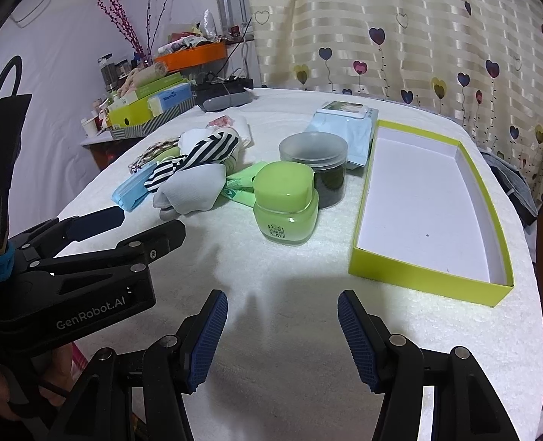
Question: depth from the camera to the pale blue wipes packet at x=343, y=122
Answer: About 25.6 cm

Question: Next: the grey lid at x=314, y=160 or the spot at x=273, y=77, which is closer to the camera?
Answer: The grey lid at x=314, y=160

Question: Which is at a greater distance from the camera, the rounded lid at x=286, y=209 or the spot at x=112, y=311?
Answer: The rounded lid at x=286, y=209

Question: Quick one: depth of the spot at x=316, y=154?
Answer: About 21.0 cm

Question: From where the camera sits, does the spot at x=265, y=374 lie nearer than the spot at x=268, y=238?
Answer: Yes

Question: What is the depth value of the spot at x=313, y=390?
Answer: About 11.8 cm

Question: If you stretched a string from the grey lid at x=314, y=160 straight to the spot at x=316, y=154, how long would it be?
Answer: About 1.3 cm

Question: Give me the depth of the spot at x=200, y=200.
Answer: About 24.0 cm

